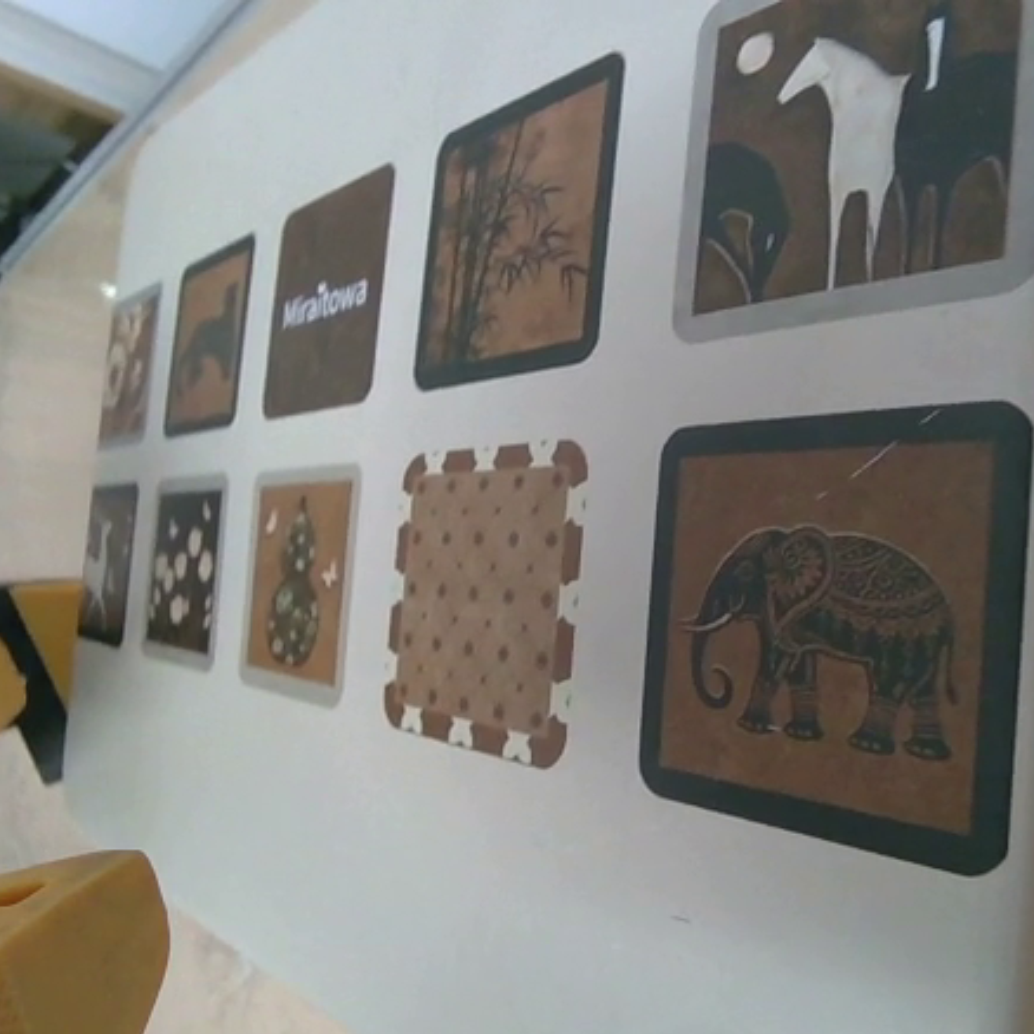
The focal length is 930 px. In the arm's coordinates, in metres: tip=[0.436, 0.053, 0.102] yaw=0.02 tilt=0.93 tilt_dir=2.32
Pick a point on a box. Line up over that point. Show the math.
Box: pixel (581, 947)
Where the gripper would land: (671, 888)
Error right in the picture ~ -0.014 m
Error up in the picture ~ -0.008 m
Picture right, in the arm's axes = (cos(yaw), sin(yaw)) = (cos(0.02), sin(0.02)) = (1.000, 0.020)
Picture up, in the arm's axes = (-sin(yaw), cos(yaw)) = (-0.020, 1.000)
Move = error right * picture right + error up * picture up = -0.014 * (1.000, 0.020) + (-0.008) * (-0.020, 1.000) = (-0.014, -0.008) m
New position = tip + move = (0.436, 0.053) + (-0.014, -0.008) = (0.422, 0.045) m
Distance to move = sqrt((-0.014)**2 + (-0.008)**2) = 0.016 m
Lined up to begin with (within 0.02 m)? 0.016 < 0.02, so yes
